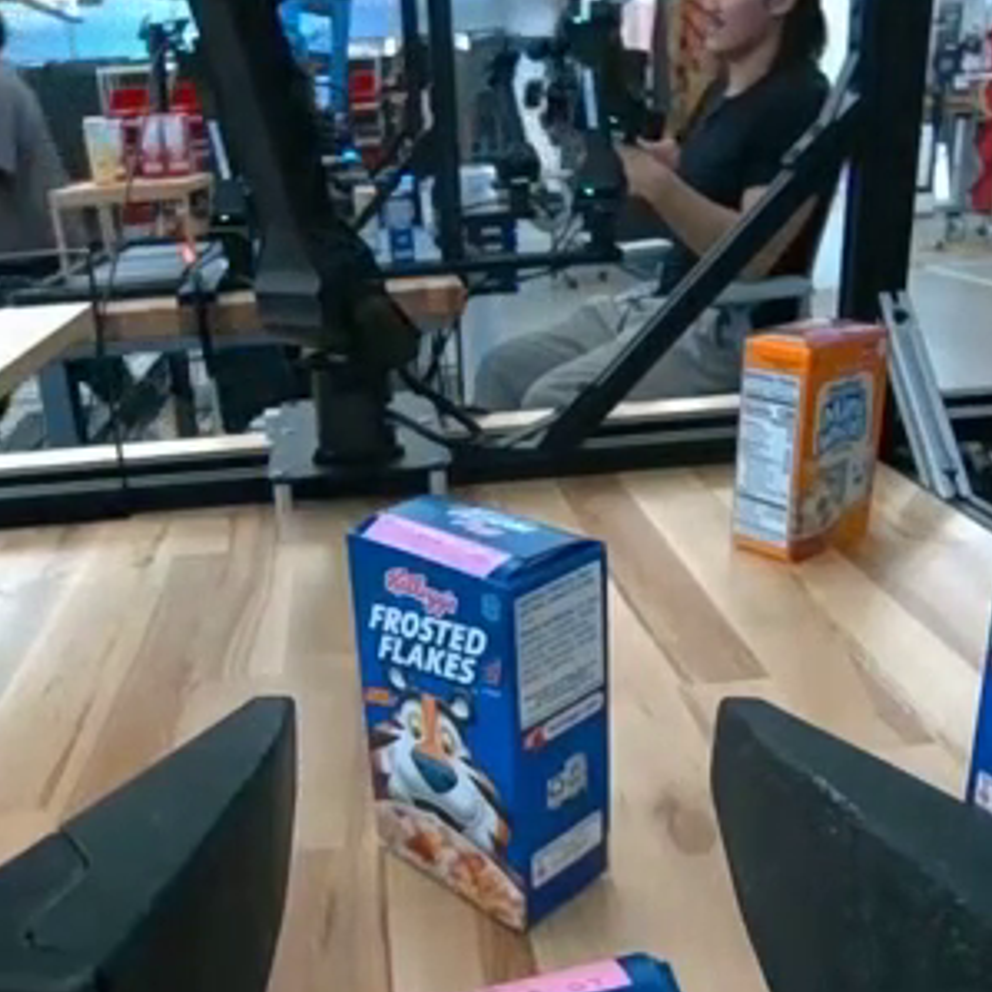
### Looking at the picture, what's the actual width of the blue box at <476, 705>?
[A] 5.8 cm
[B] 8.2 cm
B

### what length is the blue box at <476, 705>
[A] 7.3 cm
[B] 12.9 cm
B

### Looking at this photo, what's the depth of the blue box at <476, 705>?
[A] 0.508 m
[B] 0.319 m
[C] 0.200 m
B

